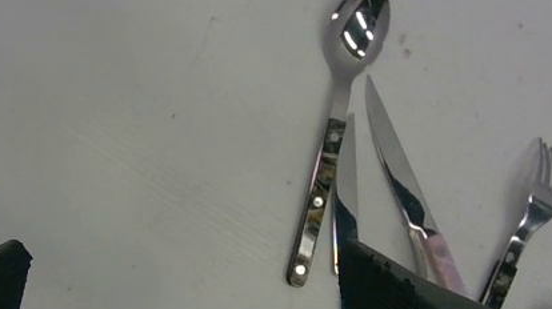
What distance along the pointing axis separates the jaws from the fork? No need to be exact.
roughly 16 cm

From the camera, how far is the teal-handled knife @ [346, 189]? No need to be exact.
roughly 35 cm

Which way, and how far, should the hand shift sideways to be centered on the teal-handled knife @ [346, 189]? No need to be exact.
right by 11 cm

